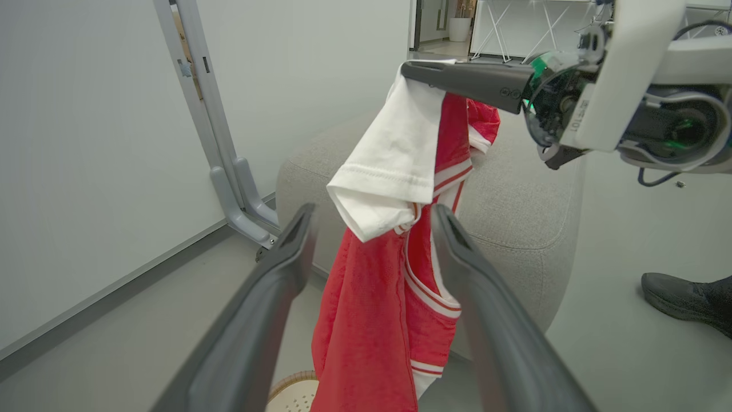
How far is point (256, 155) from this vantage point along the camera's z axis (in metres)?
0.841

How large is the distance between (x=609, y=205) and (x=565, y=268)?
2.854 feet

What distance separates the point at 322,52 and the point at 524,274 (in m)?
0.871

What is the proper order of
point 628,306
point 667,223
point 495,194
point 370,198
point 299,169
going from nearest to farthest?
point 370,198
point 495,194
point 299,169
point 628,306
point 667,223

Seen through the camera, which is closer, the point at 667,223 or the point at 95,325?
the point at 95,325

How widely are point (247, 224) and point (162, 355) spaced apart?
354 mm

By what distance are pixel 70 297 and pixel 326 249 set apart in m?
0.561

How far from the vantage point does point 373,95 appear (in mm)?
1236

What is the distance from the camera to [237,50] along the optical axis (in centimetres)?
69.4

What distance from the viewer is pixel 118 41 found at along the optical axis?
0.509 metres

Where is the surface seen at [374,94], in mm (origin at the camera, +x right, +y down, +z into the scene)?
(40, -451, 1233)

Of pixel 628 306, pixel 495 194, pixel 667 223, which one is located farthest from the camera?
pixel 667 223

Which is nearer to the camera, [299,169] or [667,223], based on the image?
[299,169]

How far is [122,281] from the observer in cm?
64.1

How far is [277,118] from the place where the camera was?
0.859 metres

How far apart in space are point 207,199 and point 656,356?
43.98 inches

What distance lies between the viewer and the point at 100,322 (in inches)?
24.78

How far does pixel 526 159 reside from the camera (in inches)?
19.65

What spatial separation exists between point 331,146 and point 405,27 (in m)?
0.990

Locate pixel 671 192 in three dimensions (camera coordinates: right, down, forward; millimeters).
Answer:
(1216, -17, 1063)

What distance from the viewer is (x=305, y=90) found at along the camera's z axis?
911 millimetres

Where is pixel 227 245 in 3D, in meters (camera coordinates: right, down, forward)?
(-0.410, 0.146, 0.836)
